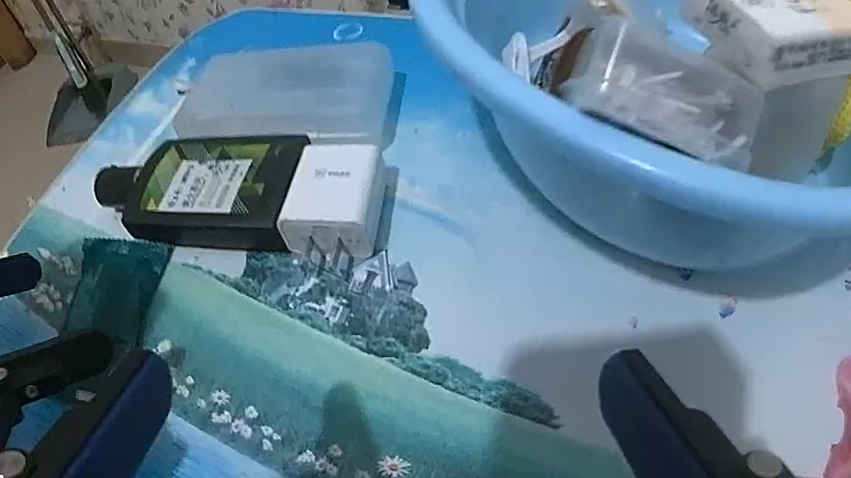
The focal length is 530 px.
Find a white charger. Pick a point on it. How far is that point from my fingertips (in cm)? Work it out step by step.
Where the fingertips would meet: pixel (389, 345), depth ≈ 12.9 cm
White charger: pixel (332, 204), depth ≈ 21.5 cm
Forward = object depth - fingertip depth = 21.5 - 12.9 = 8.6 cm
Right of the fingertips ≈ -2.3 cm
Down from the fingertips ≈ -3.5 cm
Straight-line distance = √(forward² + right² + down²) = √(8.6² + (-2.3)² + (-3.5)²) = 9.6 cm
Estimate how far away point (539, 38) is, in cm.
27.2
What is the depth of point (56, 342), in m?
0.154
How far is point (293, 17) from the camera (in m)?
0.370
